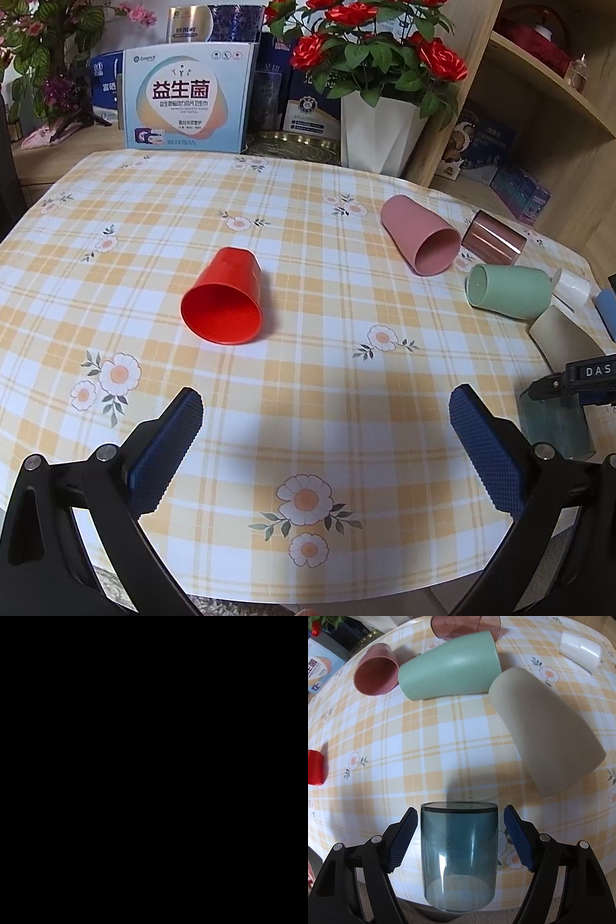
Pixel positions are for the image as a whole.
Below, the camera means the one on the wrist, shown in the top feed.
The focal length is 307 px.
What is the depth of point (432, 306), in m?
0.34
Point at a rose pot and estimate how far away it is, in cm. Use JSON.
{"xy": [380, 134], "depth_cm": 47.1}
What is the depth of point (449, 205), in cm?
52.6
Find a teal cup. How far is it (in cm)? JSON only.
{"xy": [555, 425], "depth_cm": 26.2}
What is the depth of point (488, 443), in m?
0.08
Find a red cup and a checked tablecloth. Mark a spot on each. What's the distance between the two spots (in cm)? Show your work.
Red cup: at (224, 297), depth: about 26.7 cm
Checked tablecloth: at (326, 368), depth: about 26.1 cm
Offset across the image: about 11.0 cm
Depth offset = 26.7 - 26.1 = 0.6 cm
Distance = sqrt(offset across the image^2 + depth offset^2) = sqrt(11.0^2 + 0.6^2) = 11.0 cm
